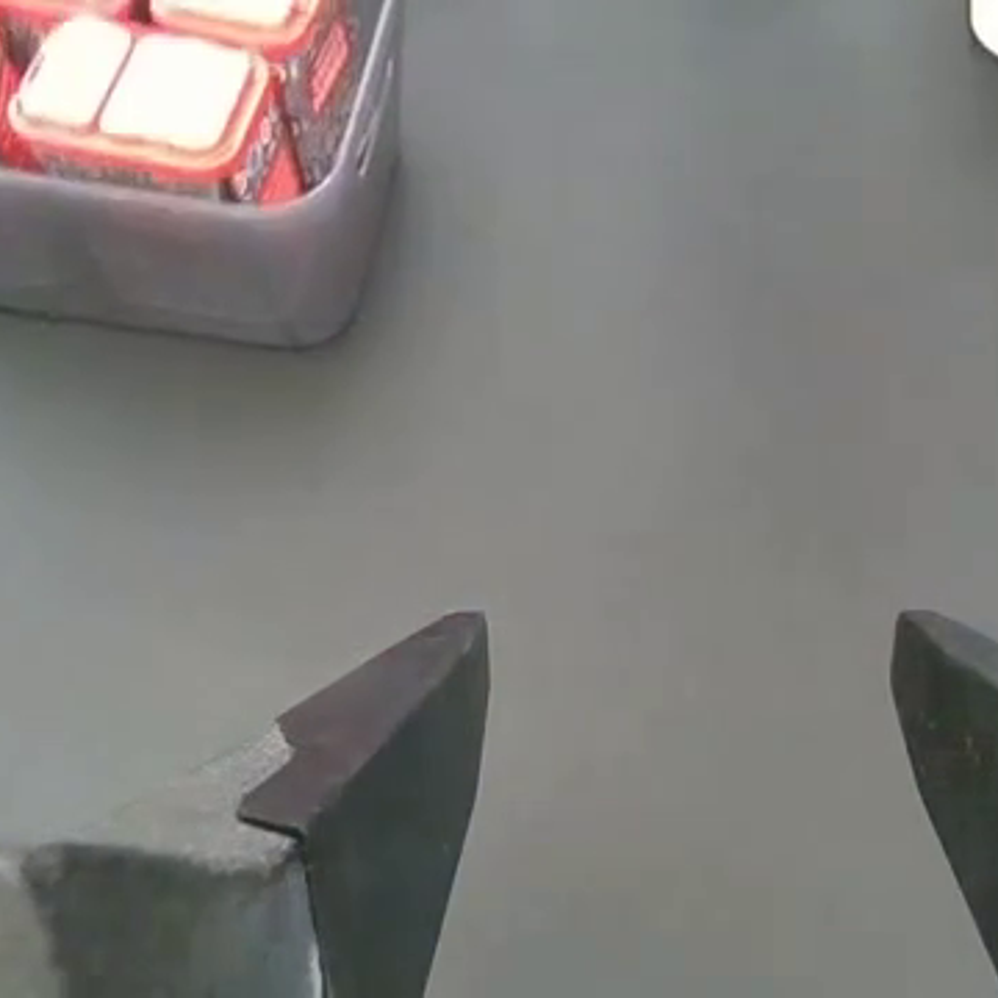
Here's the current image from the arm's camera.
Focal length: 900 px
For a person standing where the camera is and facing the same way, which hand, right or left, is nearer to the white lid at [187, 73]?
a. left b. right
a. left

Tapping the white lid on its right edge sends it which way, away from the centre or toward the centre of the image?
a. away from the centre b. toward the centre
a. away from the centre

